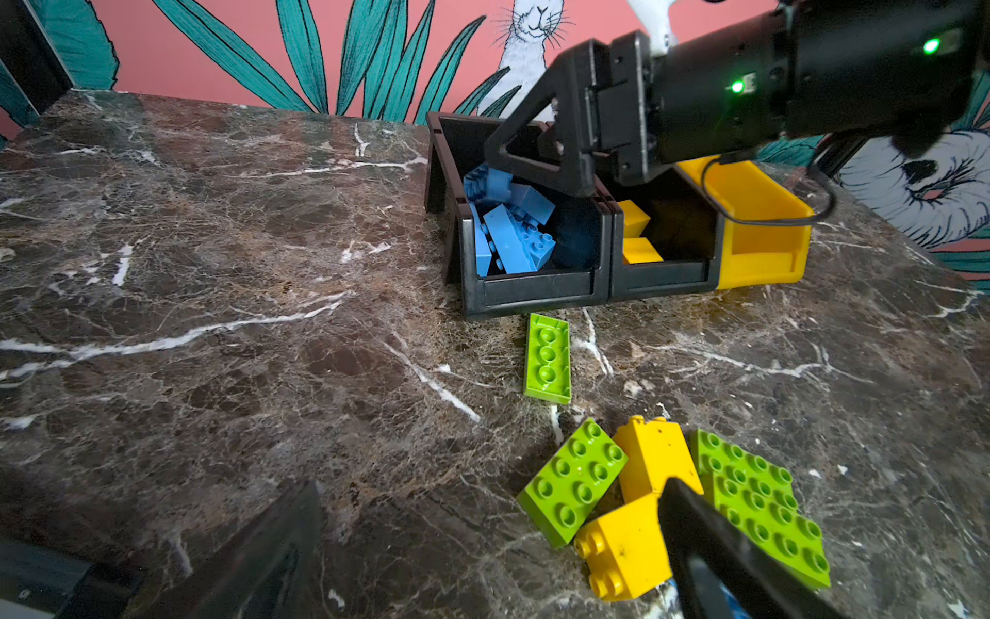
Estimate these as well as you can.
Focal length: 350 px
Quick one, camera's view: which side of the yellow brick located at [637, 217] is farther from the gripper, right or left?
right
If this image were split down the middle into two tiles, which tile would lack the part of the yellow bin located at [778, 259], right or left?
left
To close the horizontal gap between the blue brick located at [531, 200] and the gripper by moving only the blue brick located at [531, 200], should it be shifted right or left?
left
